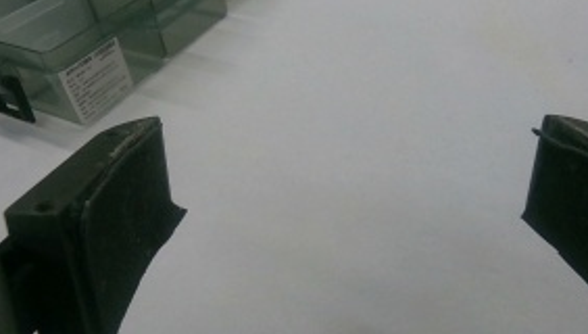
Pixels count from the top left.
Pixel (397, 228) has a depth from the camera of 0.17 metres.
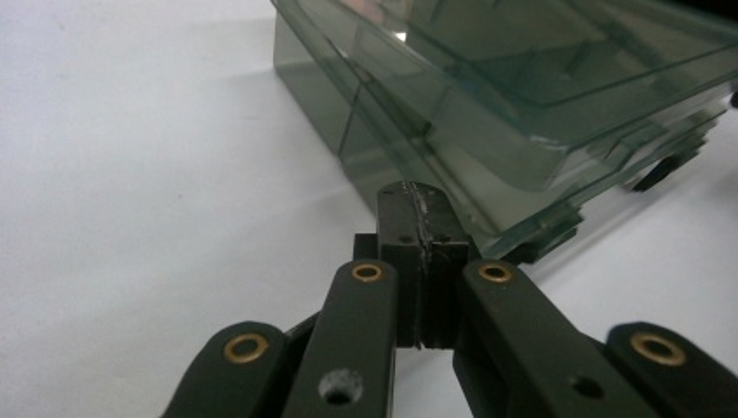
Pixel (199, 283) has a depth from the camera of 0.11 metres.
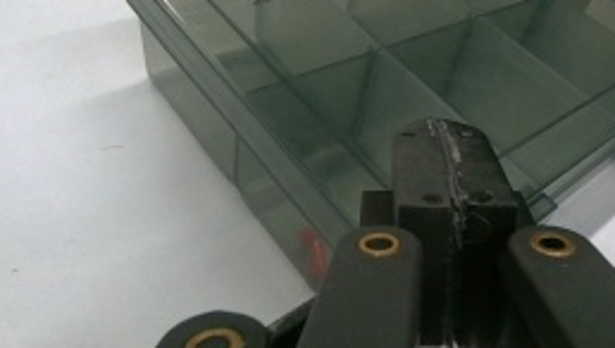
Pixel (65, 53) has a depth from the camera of 0.20 metres.
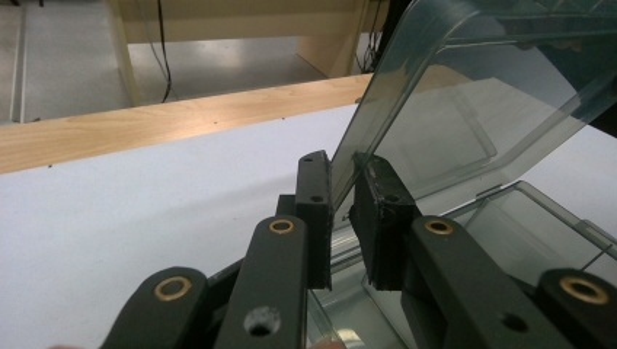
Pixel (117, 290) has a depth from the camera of 0.17 metres.
